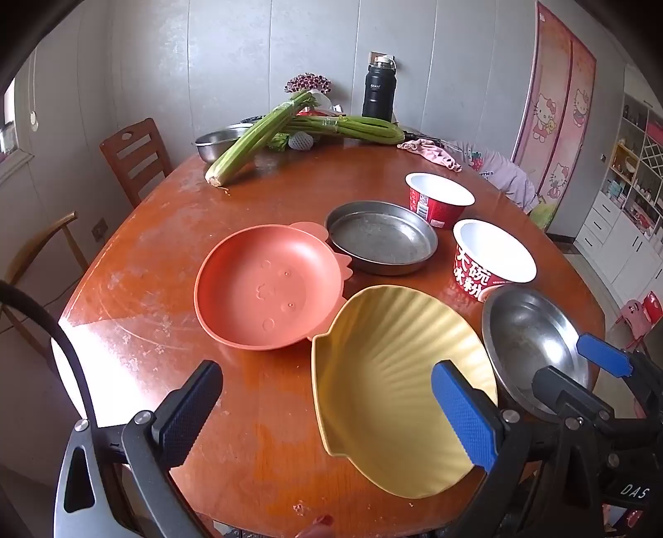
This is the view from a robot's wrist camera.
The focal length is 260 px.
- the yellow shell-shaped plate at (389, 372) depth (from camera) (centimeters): 17.7
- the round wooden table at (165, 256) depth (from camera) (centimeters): 27.8
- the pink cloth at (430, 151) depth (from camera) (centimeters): 58.4
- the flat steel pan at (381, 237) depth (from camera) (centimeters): 31.3
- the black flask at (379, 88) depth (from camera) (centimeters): 59.6
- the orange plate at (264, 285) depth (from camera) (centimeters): 24.2
